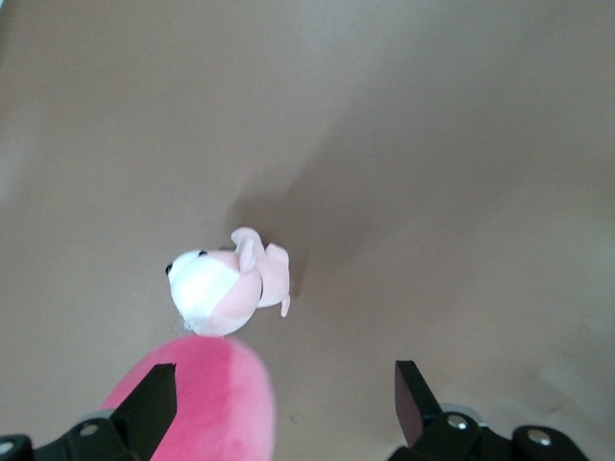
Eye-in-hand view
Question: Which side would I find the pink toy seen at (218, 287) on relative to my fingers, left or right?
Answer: left

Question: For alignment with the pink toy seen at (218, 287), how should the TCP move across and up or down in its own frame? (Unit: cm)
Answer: left by 8.9cm / down by 3.2cm

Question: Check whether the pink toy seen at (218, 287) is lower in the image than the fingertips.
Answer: no

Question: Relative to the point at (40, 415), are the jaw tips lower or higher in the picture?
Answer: higher

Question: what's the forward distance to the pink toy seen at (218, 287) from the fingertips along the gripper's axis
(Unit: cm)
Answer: 25.3cm

